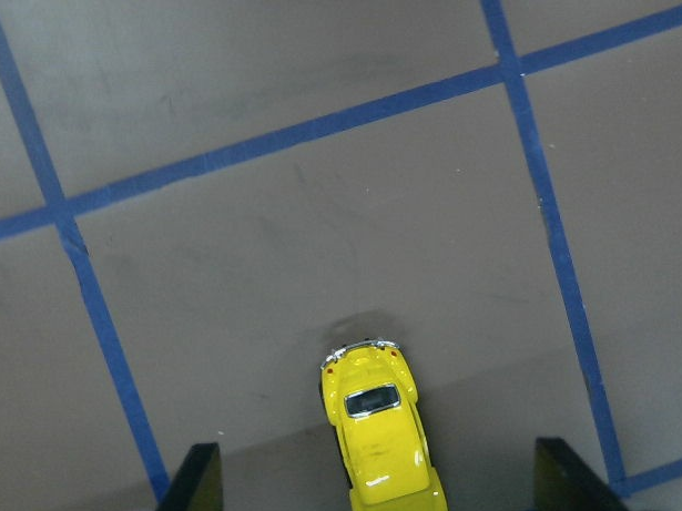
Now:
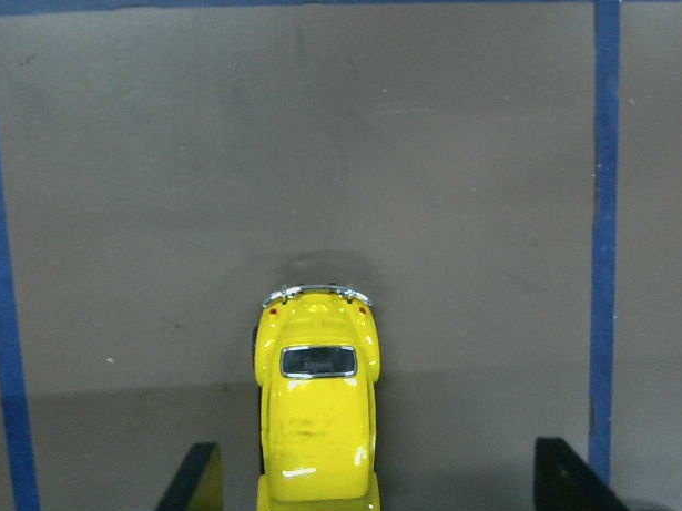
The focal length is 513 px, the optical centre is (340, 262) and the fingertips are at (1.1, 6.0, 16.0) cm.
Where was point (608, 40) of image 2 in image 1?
[522, 106]
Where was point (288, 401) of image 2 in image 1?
[358, 434]
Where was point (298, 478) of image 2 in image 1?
[378, 485]
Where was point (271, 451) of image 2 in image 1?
[354, 471]
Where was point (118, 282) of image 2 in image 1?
[212, 375]
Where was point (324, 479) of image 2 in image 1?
[397, 481]
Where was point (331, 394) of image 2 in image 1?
[386, 421]
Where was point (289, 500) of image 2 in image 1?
[376, 502]
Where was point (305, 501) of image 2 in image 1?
[387, 500]
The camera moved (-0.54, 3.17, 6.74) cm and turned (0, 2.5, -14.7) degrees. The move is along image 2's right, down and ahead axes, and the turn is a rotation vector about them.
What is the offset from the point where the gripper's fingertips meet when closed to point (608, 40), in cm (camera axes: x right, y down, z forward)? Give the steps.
Match in image 1: (522, 106)
Lens distortion: small
Corrected for the turn = (522, 106) rotated by (0, -2.5, 14.7) degrees = (530, 156)
Parallax in y = 156 − 40 = 116 px
Pixels from centre = 156 − 262 = -106 px
Depth = (focal length × move down − pixels from centre × move ahead) ÷ parallax = (513 × 3.17 − (-106) × 6.74) ÷ 116 = (1626.21 − (-714.44)) ÷ 116 = 2340.65 ÷ 116 = 20.2 cm
Right of the camera = (x − centre x) × depth ÷ focal length = (608 − 340) × 20.2 ÷ 513 = 10.6 cm
Down from the camera = (y − centre y) × depth ÷ focal length = (40 − 262) × 20.2 ÷ 513 = -8.7 cm
Offset = (right, down, depth) − fingertips = (10.6, -8.7, 20.2) − (1.1, 6.0, 16.0) = (9.5, -14.7, 4.2) cm
Between the fingers? no
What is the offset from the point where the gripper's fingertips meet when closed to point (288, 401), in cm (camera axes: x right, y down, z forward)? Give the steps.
Match in image 1: (358, 434)
Lens distortion: small
Corrected for the turn = (358, 434) rotated by (0, -2.5, 14.7) degrees = (292, 430)
Parallax in y = 430 − 401 = 29 px
Pixels from centre = 430 − 262 = 168 px
Depth = (focal length × move down − pixels from centre × move ahead) ÷ parallax = (513 × 3.17 − 168 × 6.74) ÷ 29 = (1626.21 − 1132.32) ÷ 29 = 493.89 ÷ 29 = 17.0 cm
Right of the camera = (x − centre x) × depth ÷ focal length = (288 − 340) × 17.0 ÷ 513 = -1.7 cm
Down from the camera = (y − centre y) × depth ÷ focal length = (401 − 262) × 17.0 ÷ 513 = 4.6 cm
Offset = (right, down, depth) − fingertips = (-1.7, 4.6, 17.0) − (1.1, 6.0, 16.0) = (-2.8, -1.4, 1.0) cm
Between the fingers? maybe
